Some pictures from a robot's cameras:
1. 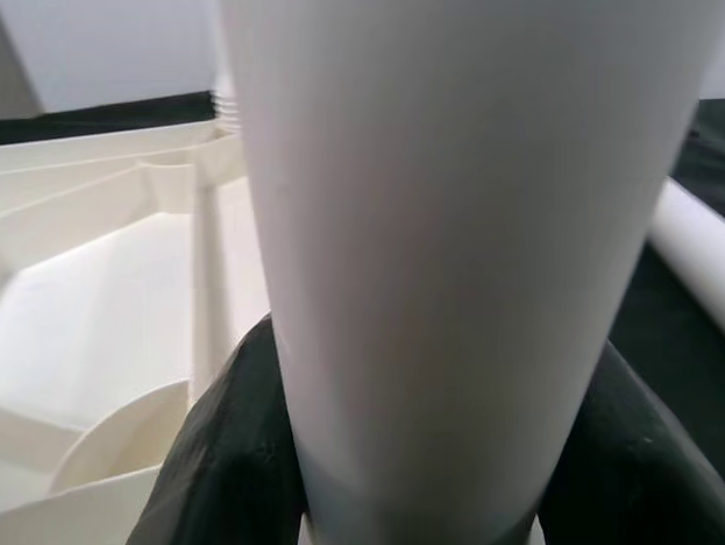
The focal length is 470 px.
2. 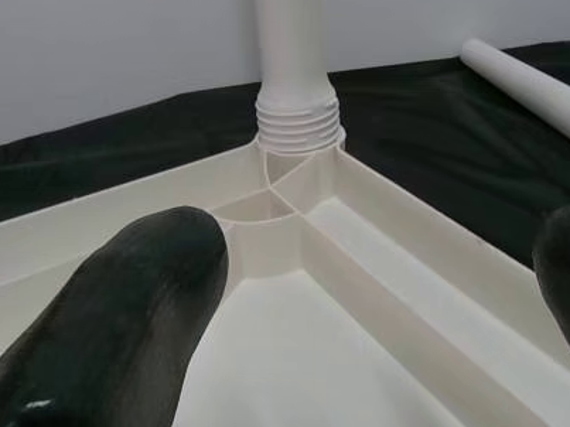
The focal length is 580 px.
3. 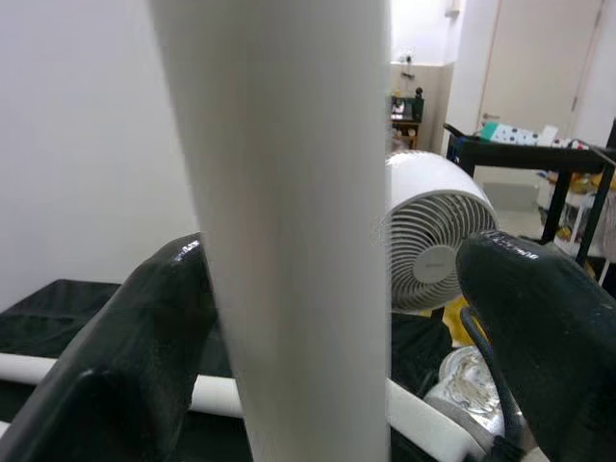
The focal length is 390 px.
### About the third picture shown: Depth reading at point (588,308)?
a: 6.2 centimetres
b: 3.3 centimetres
a

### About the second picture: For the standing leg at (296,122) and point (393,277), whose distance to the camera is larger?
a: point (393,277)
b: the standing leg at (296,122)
b

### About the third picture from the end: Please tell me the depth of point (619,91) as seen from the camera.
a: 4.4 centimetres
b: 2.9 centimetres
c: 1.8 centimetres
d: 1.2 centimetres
a

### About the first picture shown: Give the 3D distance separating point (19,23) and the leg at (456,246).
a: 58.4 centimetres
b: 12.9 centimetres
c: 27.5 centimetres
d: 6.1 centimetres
a

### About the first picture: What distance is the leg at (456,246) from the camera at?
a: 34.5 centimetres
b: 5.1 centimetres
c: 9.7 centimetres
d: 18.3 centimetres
b

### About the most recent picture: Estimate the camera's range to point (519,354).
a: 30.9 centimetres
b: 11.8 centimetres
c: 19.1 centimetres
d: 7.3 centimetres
d

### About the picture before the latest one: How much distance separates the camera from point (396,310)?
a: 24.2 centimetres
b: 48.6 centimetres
a

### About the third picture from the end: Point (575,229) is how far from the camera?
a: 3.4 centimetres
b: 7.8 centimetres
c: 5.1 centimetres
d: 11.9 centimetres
c

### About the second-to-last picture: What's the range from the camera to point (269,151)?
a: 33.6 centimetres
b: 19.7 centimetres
a

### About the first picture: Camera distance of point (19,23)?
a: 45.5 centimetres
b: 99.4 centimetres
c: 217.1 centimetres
a

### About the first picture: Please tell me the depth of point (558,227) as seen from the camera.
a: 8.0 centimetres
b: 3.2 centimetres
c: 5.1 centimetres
c

